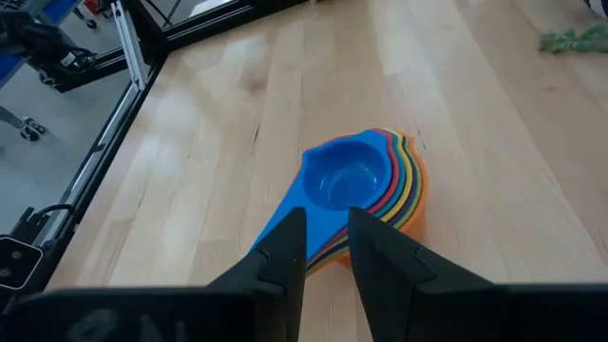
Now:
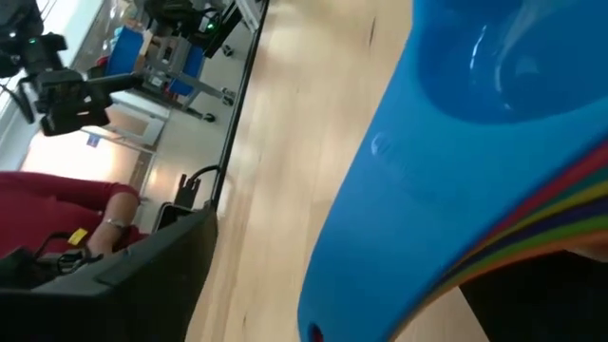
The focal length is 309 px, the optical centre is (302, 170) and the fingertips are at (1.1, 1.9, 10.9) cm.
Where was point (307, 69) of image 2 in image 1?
[198, 144]
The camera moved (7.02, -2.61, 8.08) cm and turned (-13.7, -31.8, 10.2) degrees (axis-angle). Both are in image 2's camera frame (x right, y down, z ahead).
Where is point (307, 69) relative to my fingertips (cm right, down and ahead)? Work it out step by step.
In image 1: (198, 144)
Lens distortion: small
Without the rotation = (198, 144) rotated by (13.7, 31.8, -10.2) degrees = (364, 71)
Parallax in x = 364 - 307 = 57 px
Pixels from centre = 364 - 302 = 62 px
Depth = (focal length × move right - pixels from centre × move ahead) / parallax = (309 × 7.02 - 62 × 8.08) / 57 = (2169.18 - 500.96) / 57 = 1668.22 / 57 = 29.3 cm
Right of the camera = (x - centre x) × depth / focal length = (307 - 302) × 29.3 / 309 = 0.5 cm
Down from the camera = (y - centre y) × depth / focal length = (69 - 170) × 29.3 / 309 = -9.6 cm
Offset = (right, down, depth) - fingertips = (0.5, -9.6, 29.3) - (1.1, 1.9, 10.9) = (-0.6, -11.5, 18.4) cm
Is that point where the fingertips would close? no
